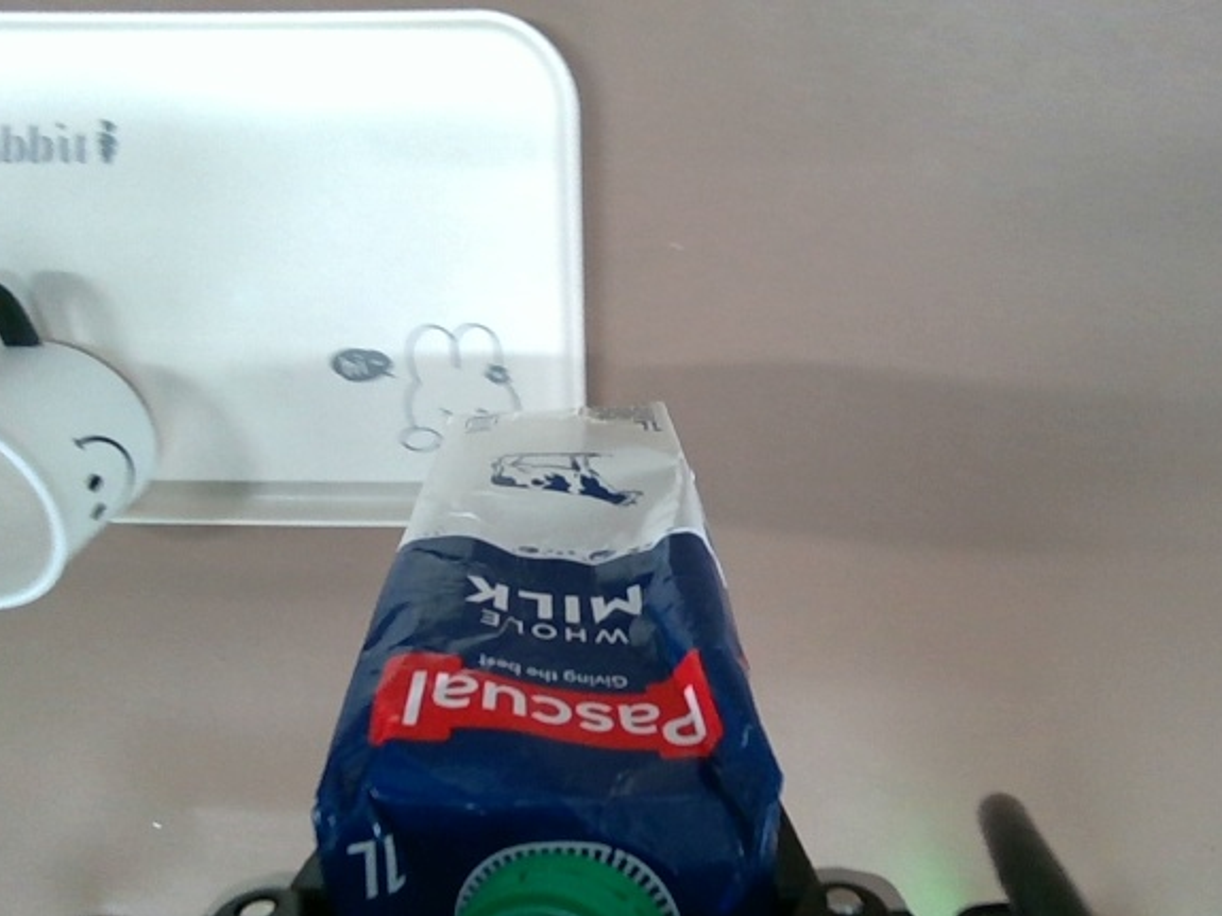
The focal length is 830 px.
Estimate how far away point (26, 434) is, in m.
0.317
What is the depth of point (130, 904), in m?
0.590
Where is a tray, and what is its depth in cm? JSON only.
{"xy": [302, 222], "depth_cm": 34.6}
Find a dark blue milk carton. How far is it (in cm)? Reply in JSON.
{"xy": [547, 817], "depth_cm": 11.3}
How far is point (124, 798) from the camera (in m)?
0.533
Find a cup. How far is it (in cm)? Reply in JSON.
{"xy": [47, 445], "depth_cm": 32.3}
